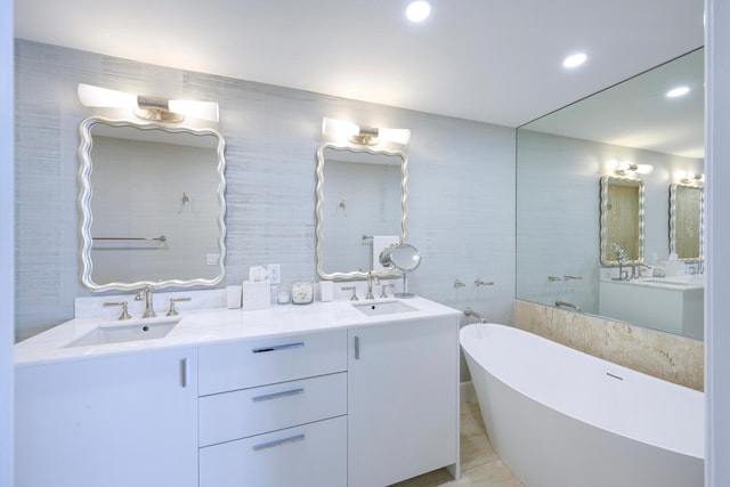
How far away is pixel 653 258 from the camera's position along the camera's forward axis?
2.07m

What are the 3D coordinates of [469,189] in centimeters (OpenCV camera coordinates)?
(91, -47, 249)

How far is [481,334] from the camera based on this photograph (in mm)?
2332

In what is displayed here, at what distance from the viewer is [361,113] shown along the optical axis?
2.13m

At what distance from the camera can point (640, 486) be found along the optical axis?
115cm

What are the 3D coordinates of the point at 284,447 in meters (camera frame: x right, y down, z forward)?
(-0.38, 0.95, 1.34)

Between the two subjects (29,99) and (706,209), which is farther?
(29,99)

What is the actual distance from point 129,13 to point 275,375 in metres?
1.80

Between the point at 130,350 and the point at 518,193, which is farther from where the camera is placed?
the point at 518,193

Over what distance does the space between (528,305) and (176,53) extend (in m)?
3.15

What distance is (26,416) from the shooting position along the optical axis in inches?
41.3

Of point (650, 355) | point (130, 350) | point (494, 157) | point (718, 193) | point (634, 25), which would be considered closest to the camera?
point (718, 193)

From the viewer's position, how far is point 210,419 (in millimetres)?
1239

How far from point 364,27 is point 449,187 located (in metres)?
1.37

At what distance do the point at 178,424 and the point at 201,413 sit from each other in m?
0.09

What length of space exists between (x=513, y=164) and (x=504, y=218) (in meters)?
0.52

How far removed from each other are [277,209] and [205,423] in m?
1.22

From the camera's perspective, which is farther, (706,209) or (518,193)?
(518,193)

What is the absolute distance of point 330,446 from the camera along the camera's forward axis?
4.62 feet

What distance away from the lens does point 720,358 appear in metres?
0.43

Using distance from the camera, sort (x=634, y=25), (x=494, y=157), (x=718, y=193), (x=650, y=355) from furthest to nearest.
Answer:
(x=494, y=157), (x=650, y=355), (x=634, y=25), (x=718, y=193)

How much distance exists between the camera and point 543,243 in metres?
2.61

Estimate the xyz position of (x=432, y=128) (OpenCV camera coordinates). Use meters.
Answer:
(0.56, -0.95, 2.35)
